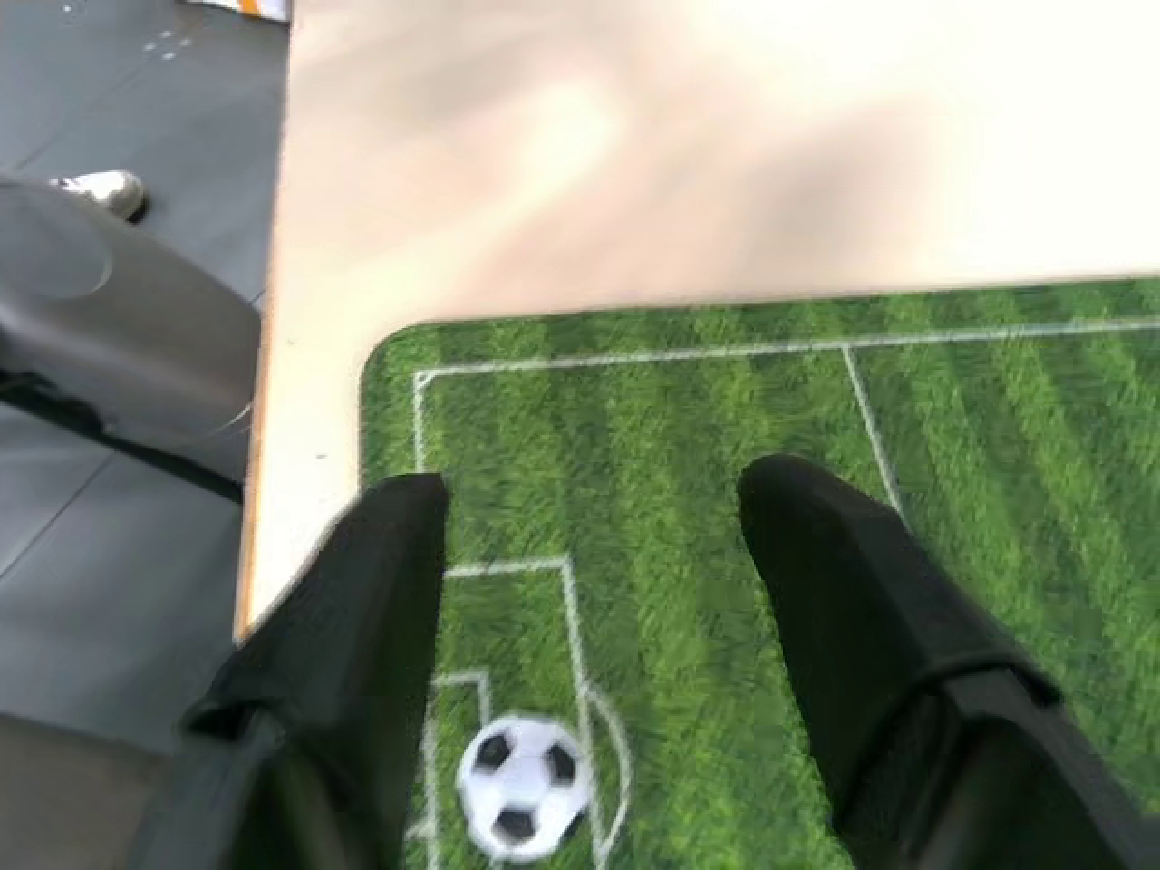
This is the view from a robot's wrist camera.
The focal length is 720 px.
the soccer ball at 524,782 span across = 0.027 m.
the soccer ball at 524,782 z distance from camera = 0.142 m.
